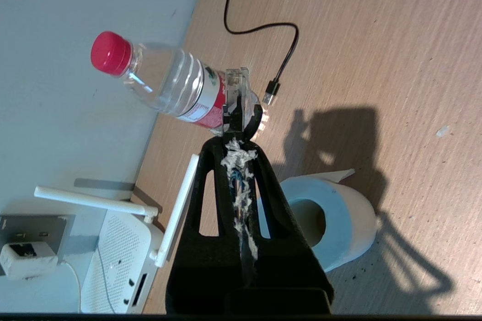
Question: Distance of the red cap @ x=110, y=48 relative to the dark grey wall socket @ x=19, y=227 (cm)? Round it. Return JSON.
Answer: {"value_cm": 31}

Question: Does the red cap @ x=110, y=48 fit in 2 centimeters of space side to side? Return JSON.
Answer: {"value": false}

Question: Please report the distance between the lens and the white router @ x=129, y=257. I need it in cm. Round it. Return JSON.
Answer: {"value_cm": 45}

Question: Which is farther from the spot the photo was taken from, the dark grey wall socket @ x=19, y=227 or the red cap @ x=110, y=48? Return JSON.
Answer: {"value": "dark grey wall socket"}

